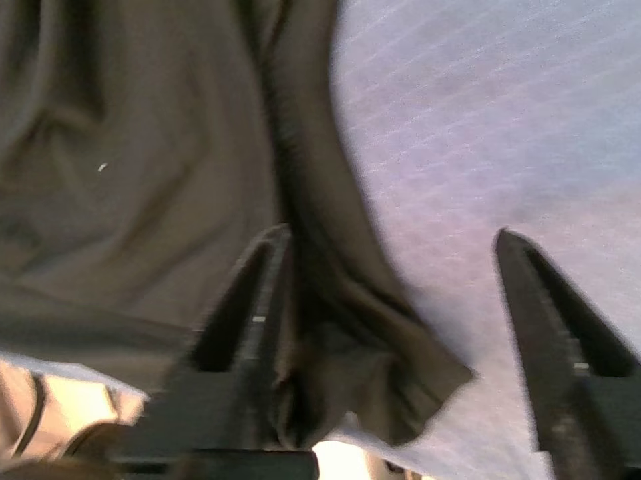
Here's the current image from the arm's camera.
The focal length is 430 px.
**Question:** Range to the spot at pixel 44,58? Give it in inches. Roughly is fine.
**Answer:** around 6 in

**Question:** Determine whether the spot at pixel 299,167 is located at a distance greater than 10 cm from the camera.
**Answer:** yes

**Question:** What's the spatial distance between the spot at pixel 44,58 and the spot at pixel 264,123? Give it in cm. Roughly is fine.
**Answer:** around 9 cm

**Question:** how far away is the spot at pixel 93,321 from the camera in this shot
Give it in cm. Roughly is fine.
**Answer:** around 22 cm

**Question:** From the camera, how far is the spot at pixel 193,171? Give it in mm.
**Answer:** around 170 mm

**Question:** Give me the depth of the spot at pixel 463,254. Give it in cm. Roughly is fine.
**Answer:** around 15 cm

